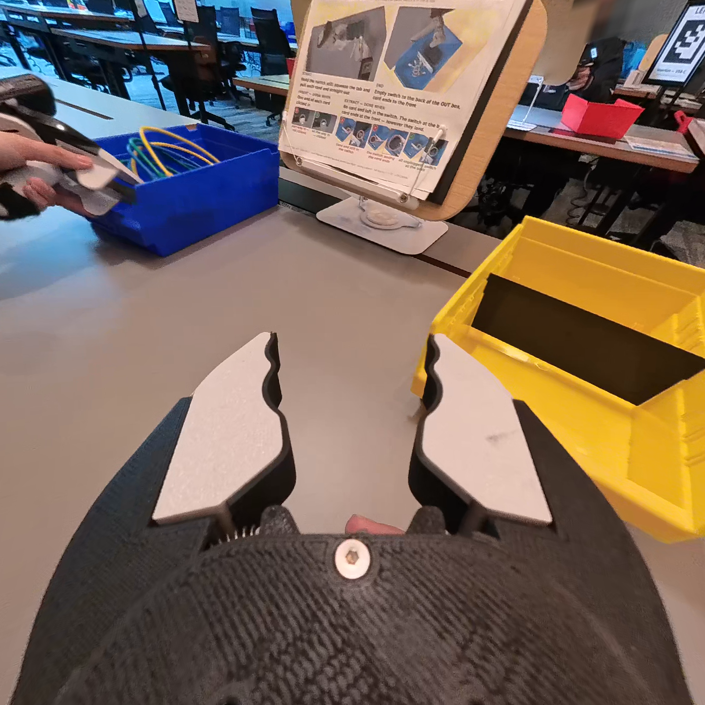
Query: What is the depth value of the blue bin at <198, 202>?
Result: 43.7 cm
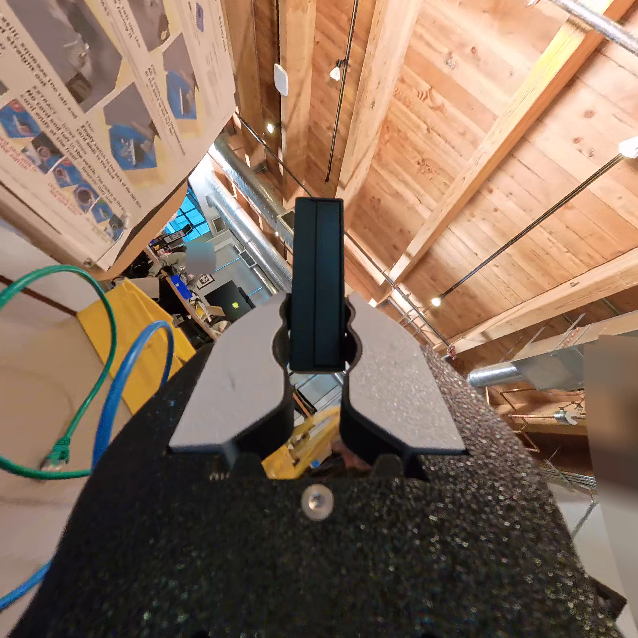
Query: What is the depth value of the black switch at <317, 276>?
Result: 12.3 cm
